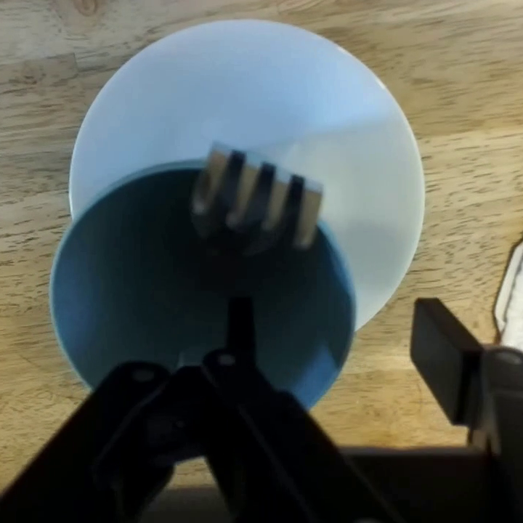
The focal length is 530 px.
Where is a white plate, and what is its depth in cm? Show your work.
Pixel: (246, 84)
Endpoints: (101, 89), (422, 214)
Size in the image = sqrt((422 - 101)^2 + (214 - 89)^2) = 344 px
True size: about 16.5 cm
Distance from the camera = focal length * true size / size in the image = 530 * 16.5 / 344 = 25.4 cm
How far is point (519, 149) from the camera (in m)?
0.255
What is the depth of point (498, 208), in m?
0.267
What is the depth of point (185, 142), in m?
0.261
